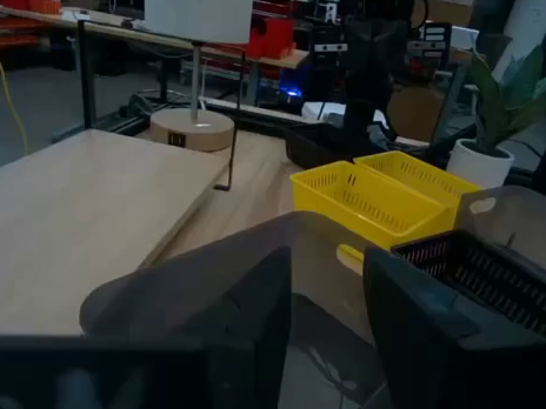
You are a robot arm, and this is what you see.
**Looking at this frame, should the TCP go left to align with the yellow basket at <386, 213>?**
no

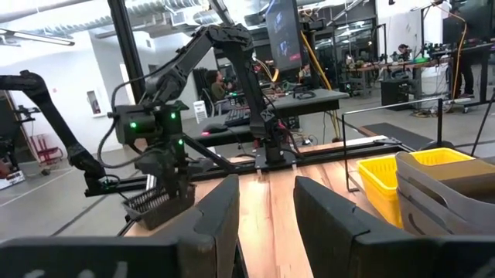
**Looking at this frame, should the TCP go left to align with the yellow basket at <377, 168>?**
no

